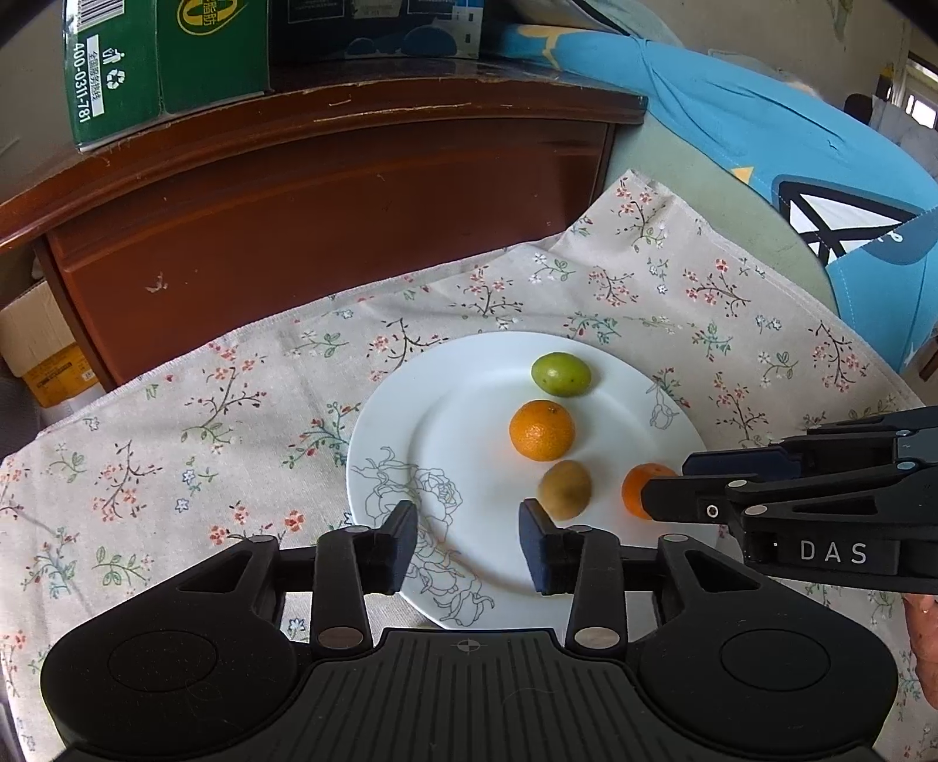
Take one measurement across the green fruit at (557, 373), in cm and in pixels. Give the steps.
Actual size ≈ 3.9 cm
Edge pixels: (531, 367), (592, 381)
Size in pixels = √((592 - 531)² + (381 - 367)²) = 63 px
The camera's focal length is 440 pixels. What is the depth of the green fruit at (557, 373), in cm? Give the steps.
Distance = focal length × actual size / size in pixels = 440 × 3.9 / 63 = 27.2 cm
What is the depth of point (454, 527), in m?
0.208
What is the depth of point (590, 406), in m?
0.269
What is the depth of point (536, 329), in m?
0.307
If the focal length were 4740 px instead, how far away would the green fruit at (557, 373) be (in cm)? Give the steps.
Distance = focal length × actual size / size in pixels = 4740 × 3.9 / 63 = 293.4 cm
